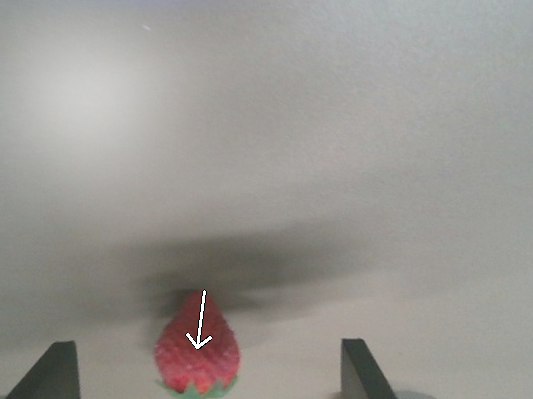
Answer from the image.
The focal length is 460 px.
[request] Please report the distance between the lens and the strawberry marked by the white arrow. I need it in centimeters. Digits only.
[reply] 16
